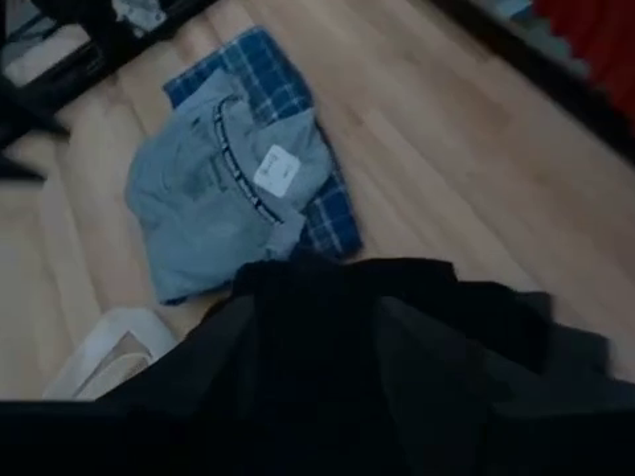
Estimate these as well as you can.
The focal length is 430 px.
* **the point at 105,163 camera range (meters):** 0.563
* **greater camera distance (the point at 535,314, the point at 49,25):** point at 49,25
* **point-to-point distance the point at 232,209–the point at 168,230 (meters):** 0.074
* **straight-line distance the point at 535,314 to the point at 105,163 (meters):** 0.527
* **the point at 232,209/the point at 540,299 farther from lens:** point at 232,209
